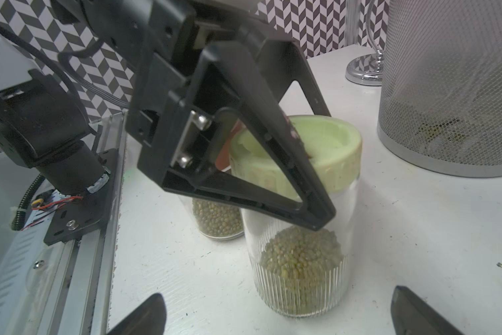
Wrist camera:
the jar near (302, 278) forward distance from tips along the gripper's axis (cm) = 4.1
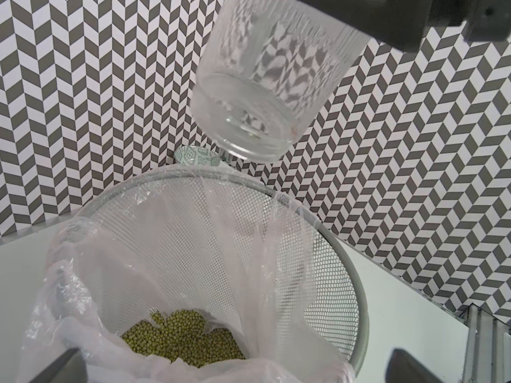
the mung beans forward distance from tips along the gripper's axis (cm) = 19.8
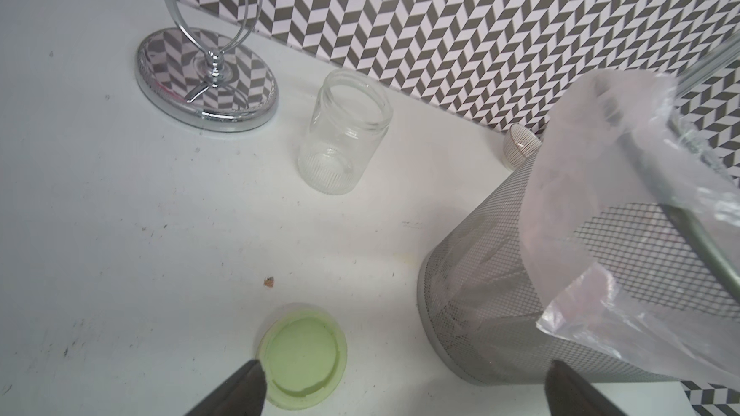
the pale green lid near (302, 356) forward distance from tips along the gripper's axis (cm) = 11.6
